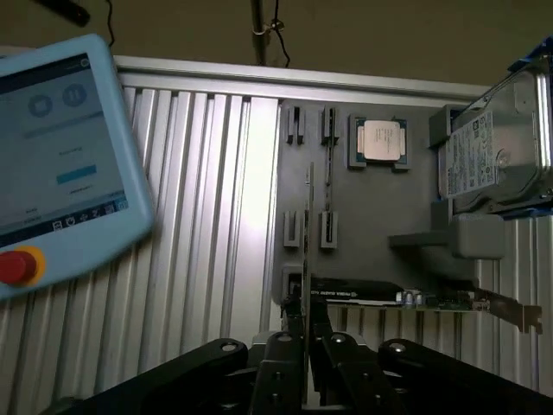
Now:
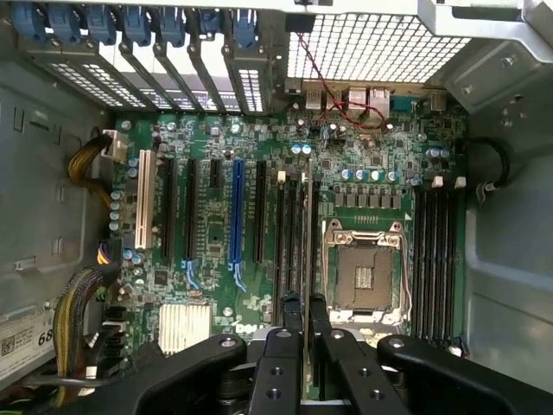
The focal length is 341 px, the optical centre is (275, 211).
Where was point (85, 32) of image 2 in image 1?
out of view
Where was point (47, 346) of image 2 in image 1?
out of view
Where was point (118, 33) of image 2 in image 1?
out of view
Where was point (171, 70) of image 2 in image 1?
out of view
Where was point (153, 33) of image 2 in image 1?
out of view
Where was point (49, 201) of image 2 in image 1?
out of view
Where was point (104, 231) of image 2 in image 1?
out of view
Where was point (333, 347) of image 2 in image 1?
on the gripper
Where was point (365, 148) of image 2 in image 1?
out of view
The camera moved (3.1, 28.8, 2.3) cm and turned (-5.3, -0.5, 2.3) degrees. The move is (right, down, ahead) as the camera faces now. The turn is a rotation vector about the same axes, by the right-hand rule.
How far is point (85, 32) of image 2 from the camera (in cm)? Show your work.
In image 1: out of view, so can't triangulate
Depth: about 19.8 cm
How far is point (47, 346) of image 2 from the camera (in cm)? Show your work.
In image 1: out of view, so can't triangulate
Depth: about 24.2 cm
